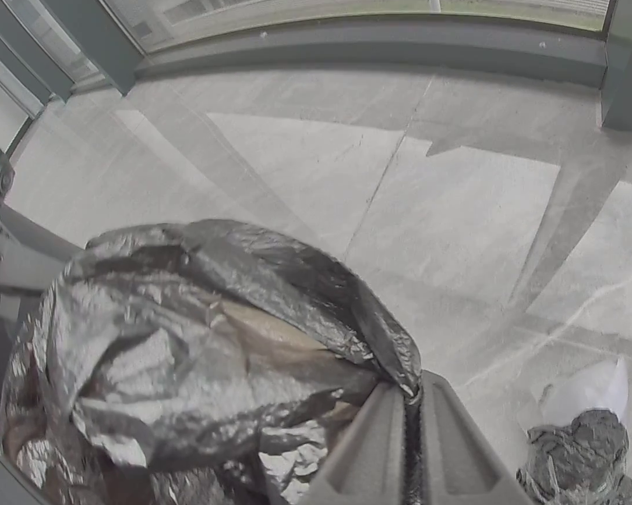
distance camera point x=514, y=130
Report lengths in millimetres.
Approximately 299 mm
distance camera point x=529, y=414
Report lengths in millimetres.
Approximately 201 mm
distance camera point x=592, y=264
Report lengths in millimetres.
Approximately 211 mm
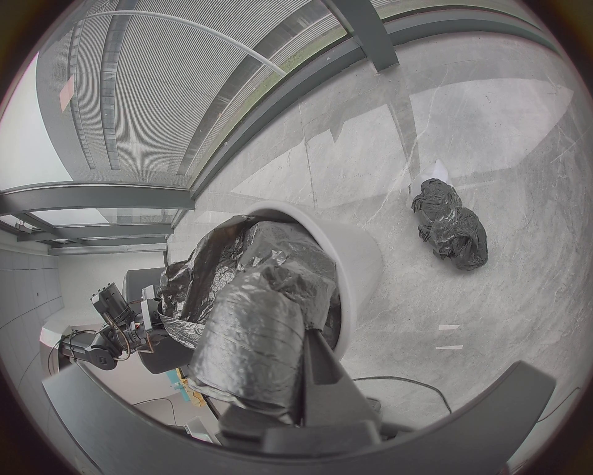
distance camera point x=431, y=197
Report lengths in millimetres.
Approximately 185 mm
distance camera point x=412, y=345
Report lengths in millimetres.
Approximately 258 mm
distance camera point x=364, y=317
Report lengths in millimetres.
Approximately 338 mm
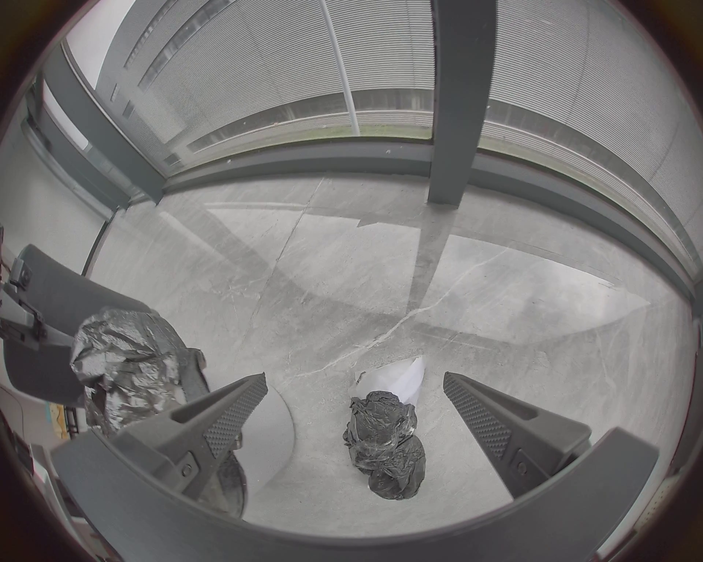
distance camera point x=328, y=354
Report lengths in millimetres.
Approximately 277 mm
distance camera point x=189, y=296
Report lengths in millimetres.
Approximately 401 mm
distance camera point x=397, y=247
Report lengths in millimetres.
Approximately 317 mm
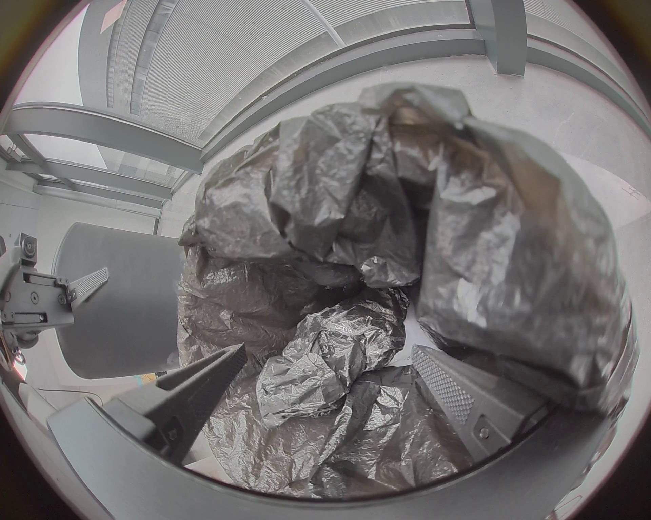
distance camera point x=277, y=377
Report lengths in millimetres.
Approximately 118 mm
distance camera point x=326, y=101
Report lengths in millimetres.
Approximately 368 mm
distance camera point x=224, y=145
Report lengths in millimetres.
Approximately 730 mm
